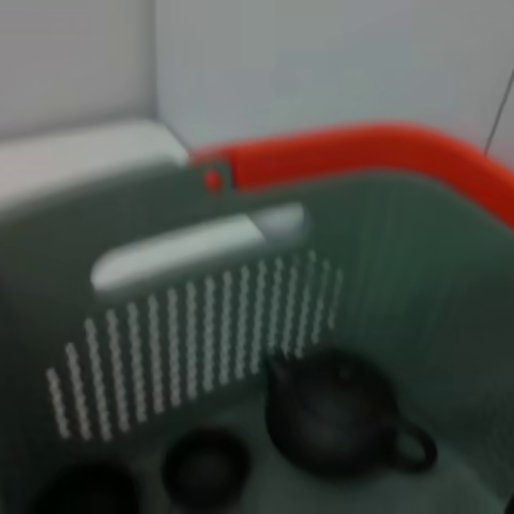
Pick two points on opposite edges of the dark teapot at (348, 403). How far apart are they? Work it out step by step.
True size: about 6.8 cm
Edges: (346, 352), (353, 474)
Apparent size = sqrt((353 - 346)^2 + (474 - 352)^2) = 122 px
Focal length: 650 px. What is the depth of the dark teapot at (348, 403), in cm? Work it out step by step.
Distance = focal length * true size / apparent size = 650 * 6.8 / 122 = 36.2 cm
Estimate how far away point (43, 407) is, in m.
0.297
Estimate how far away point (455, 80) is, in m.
0.343
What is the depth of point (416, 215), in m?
0.351
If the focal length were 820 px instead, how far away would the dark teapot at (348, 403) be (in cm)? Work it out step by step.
Distance = focal length * true size / apparent size = 820 * 6.8 / 122 = 45.7 cm
